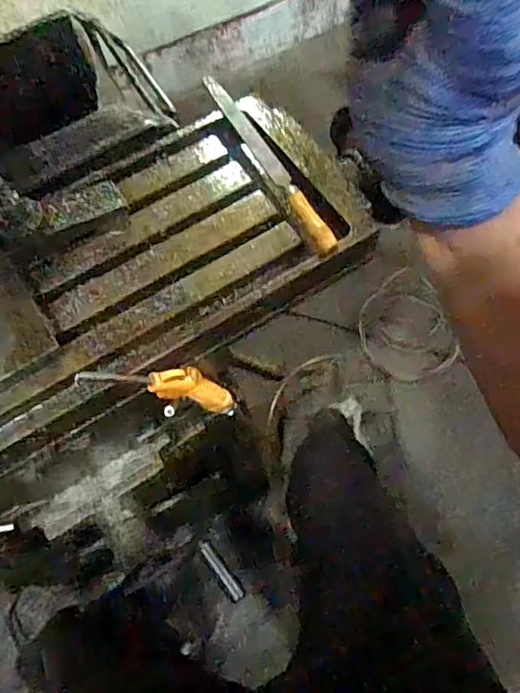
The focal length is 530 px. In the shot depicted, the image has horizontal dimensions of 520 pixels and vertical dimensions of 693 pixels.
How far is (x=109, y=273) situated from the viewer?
528mm

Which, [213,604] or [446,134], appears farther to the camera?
[213,604]

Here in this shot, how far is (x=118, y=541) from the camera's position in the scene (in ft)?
1.99

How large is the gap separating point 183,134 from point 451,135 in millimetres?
490

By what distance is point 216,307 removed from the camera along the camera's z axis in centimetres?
52.2

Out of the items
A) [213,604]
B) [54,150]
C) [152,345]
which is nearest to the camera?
[152,345]

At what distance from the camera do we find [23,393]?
47.6 centimetres

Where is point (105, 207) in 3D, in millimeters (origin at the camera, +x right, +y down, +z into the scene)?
(-153, -138, 522)

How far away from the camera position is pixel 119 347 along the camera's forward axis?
0.49 m

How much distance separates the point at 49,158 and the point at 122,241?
0.12 metres

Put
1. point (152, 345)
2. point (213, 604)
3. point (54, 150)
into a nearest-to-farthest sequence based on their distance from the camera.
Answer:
point (152, 345), point (54, 150), point (213, 604)

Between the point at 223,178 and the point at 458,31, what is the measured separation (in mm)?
454

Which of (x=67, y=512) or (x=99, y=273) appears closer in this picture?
(x=99, y=273)

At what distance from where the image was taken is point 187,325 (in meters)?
0.51

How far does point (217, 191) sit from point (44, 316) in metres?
0.22

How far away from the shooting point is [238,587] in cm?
62.2

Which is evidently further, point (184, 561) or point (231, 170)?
point (184, 561)

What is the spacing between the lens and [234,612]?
2.032 feet

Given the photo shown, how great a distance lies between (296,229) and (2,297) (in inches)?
11.52

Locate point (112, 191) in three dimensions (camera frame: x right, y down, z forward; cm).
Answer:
(-14.9, -15.7, 53.2)

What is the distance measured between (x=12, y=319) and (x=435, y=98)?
44.4 cm

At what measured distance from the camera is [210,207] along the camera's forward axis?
55.6 cm

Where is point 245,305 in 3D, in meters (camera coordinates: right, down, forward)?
(-0.014, -0.040, 0.509)
